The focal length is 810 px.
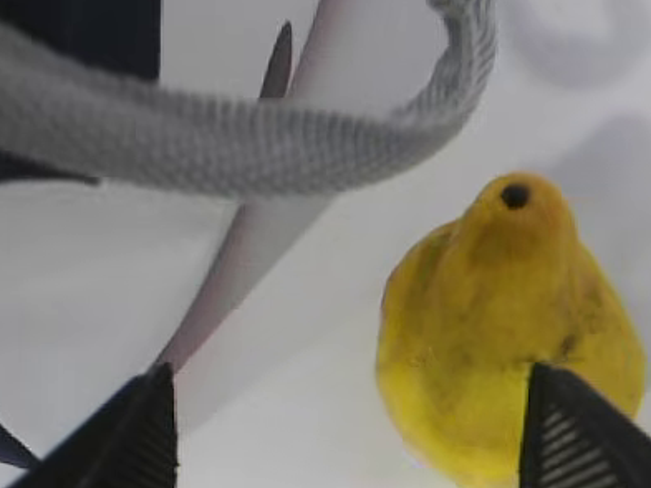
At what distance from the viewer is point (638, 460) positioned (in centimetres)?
8.9

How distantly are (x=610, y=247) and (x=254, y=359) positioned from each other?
118mm

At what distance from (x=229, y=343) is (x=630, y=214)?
13.5 cm

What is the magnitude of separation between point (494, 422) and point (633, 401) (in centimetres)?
3.8

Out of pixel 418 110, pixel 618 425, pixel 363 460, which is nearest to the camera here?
pixel 618 425

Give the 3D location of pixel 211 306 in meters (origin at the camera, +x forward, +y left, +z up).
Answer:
(0.270, 0.038, -0.021)

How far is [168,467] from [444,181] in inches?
6.98

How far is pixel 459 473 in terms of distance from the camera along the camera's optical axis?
208 millimetres

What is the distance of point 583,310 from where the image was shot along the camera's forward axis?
0.625ft

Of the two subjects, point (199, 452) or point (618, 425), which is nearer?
point (618, 425)

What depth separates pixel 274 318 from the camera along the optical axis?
26.5 cm

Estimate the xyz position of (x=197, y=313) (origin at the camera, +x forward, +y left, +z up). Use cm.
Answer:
(27.0, 4.2, -2.3)

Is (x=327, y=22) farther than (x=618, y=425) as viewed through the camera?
Yes

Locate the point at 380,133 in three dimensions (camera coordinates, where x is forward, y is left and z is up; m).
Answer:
(0.133, -0.009, 0.018)

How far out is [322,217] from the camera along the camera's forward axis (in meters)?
0.28

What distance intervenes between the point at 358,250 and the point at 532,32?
0.333 ft

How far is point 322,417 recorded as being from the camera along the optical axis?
25.0cm

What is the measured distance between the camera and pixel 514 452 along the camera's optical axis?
19.6 centimetres

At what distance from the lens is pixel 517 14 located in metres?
0.29

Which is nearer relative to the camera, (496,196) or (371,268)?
(496,196)

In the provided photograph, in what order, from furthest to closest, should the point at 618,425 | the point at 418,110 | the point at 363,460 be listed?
1. the point at 363,460
2. the point at 418,110
3. the point at 618,425

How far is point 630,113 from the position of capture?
0.883 feet

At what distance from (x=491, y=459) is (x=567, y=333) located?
0.04m
